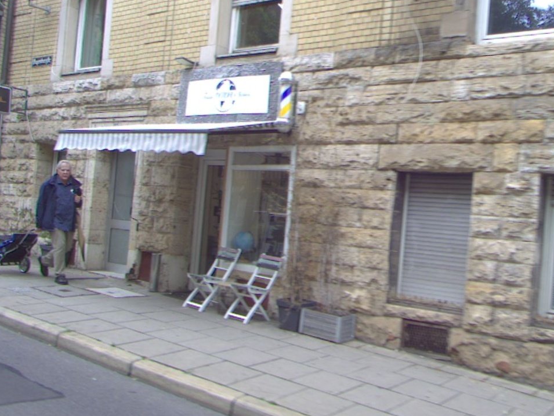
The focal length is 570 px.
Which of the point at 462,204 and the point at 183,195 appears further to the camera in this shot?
the point at 183,195

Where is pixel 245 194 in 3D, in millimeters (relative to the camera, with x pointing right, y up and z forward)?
(-443, 184, 8770)

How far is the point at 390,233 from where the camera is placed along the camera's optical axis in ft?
22.0

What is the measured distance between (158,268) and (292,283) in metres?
2.67

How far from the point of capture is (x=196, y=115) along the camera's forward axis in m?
8.85

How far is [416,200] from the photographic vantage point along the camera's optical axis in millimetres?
6847

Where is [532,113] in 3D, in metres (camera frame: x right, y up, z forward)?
(2.64, 0.95, 5.62)

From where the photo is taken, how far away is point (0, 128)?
12.7m

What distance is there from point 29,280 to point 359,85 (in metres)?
5.71

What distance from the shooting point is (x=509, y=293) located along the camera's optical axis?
222 inches

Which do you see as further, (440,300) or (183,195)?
(183,195)

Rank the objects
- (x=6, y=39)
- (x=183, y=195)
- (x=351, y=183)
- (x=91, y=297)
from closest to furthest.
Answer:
(x=351, y=183) → (x=91, y=297) → (x=183, y=195) → (x=6, y=39)

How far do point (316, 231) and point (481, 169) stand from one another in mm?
2235

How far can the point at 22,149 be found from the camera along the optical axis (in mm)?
12105

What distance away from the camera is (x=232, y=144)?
333 inches

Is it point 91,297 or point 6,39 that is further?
point 6,39

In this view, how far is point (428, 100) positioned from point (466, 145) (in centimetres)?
70

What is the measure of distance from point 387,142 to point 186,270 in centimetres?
415

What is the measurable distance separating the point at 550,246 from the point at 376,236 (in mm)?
2012

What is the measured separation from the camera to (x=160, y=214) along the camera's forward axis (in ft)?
30.7

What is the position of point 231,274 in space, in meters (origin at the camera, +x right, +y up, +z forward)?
(-0.61, -0.90, 8.26)

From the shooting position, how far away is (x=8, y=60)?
12722mm

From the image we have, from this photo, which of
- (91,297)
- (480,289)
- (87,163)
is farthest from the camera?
(87,163)
